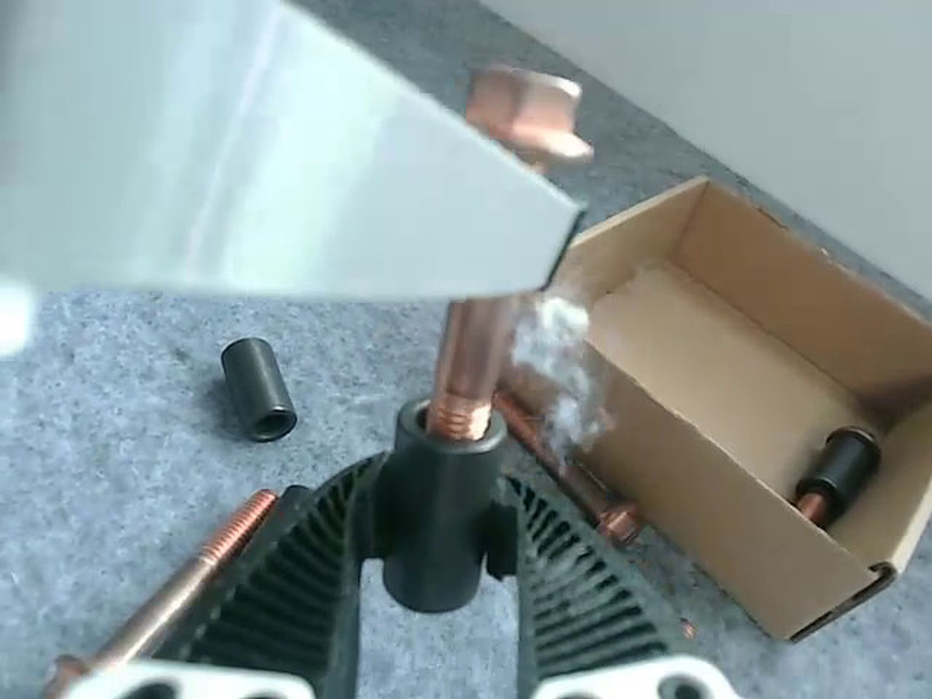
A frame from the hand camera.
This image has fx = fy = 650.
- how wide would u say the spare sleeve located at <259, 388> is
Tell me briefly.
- Close to 0.7 inches.
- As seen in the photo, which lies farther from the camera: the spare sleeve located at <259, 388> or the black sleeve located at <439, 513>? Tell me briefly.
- My answer is the spare sleeve.
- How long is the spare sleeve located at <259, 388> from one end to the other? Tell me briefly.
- 1.5 inches end to end.
